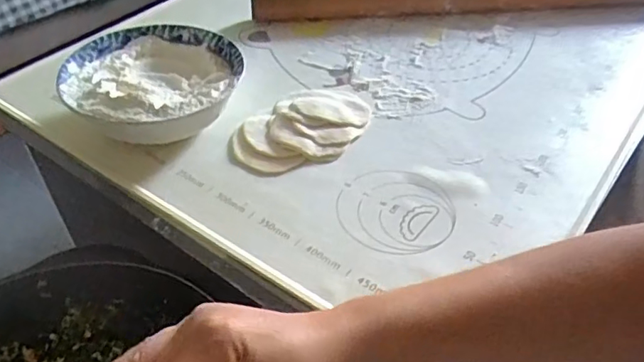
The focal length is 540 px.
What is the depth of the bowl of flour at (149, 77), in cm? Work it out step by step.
Edges: (54, 81), (238, 81)
Real span: about 16.1 cm
Span in pixels = 238 - 54 = 184 px
Depth = focal length * real span / span in pixels = 540 * 16.1 / 184 = 47.2 cm
